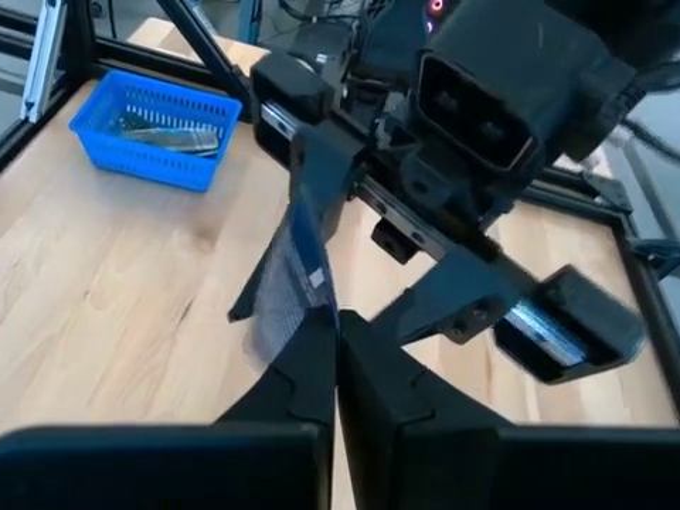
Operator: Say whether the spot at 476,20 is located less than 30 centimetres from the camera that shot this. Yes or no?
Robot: yes
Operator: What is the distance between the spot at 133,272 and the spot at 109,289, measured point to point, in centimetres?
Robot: 2.7 centimetres
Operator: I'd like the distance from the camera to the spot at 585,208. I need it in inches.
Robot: 25.2 inches
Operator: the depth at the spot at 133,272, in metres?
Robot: 0.408 metres
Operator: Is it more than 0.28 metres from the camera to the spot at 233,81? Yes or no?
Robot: yes
